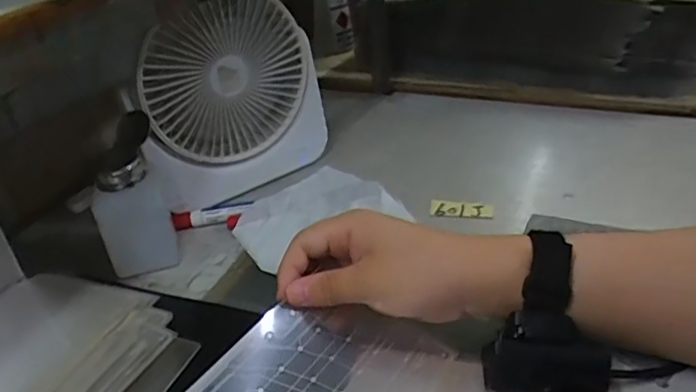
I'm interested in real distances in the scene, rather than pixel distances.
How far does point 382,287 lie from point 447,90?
466 millimetres

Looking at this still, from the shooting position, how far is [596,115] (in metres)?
0.670

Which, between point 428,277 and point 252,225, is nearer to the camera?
point 428,277

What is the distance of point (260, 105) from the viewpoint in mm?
582

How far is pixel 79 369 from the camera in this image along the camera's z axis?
1.248ft

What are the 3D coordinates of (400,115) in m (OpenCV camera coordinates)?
(0.065, -0.099, 0.721)

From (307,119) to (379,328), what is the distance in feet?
0.931

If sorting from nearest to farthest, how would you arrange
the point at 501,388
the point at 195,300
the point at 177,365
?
the point at 501,388
the point at 177,365
the point at 195,300

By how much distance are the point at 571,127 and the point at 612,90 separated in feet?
0.353

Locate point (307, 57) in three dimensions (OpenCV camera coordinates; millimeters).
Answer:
(-40, -137, 577)

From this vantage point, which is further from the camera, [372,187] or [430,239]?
[372,187]

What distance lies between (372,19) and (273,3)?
0.229 m

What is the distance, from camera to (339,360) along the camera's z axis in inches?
14.67

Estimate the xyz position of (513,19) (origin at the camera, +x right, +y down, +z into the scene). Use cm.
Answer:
(21.2, -22.5, 74.8)

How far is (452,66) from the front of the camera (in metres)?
0.858

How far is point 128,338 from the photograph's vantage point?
404 mm

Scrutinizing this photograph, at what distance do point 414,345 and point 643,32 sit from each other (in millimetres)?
502

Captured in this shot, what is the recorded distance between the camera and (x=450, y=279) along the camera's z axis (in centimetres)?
36.7

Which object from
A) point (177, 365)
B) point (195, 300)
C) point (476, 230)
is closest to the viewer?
point (177, 365)

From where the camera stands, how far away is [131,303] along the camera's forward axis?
1.414 feet

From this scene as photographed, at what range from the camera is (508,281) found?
362mm

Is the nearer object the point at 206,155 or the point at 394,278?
the point at 394,278

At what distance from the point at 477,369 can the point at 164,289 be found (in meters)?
0.266
